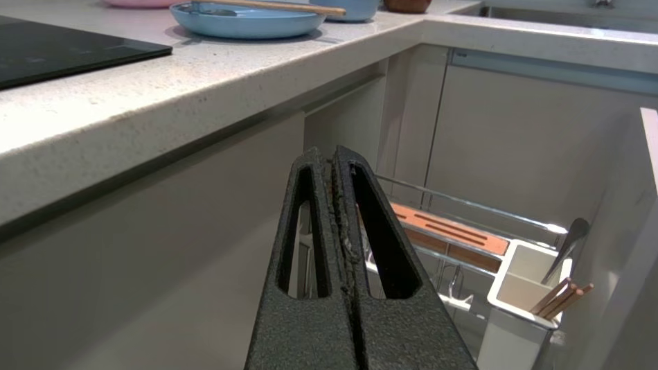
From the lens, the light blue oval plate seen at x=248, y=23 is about 489mm away.
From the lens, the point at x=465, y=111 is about 818mm away.
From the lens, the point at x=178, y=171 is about 375mm away.
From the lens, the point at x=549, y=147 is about 778mm away.
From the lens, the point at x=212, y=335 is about 503mm away.
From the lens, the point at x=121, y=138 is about 285mm away.
